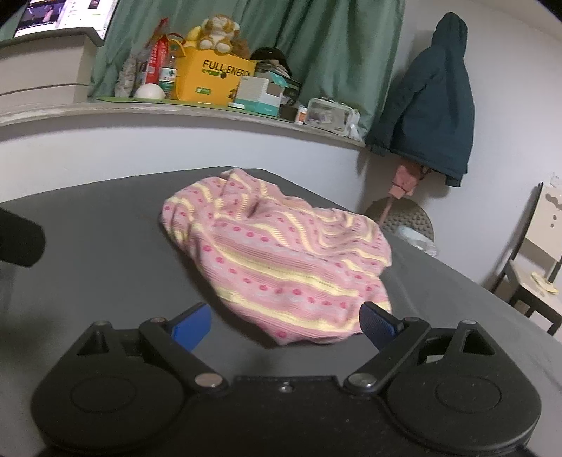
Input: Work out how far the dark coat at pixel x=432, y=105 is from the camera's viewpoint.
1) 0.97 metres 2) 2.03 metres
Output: 1
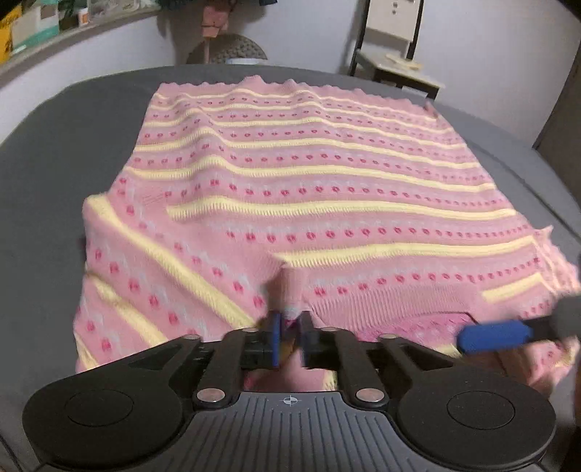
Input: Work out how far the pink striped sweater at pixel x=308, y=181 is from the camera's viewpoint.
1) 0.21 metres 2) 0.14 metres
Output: 1
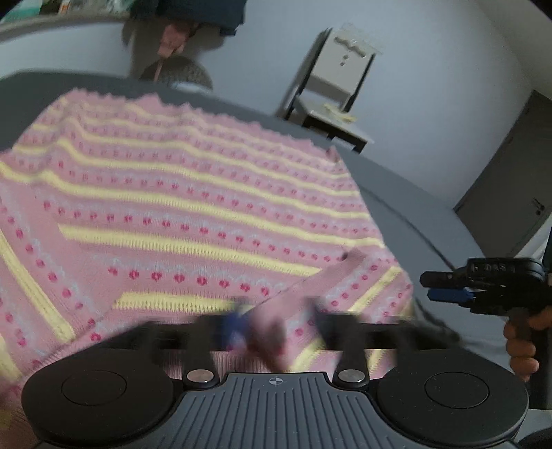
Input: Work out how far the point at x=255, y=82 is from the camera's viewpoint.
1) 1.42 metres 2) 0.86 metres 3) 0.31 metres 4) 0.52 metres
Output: 1
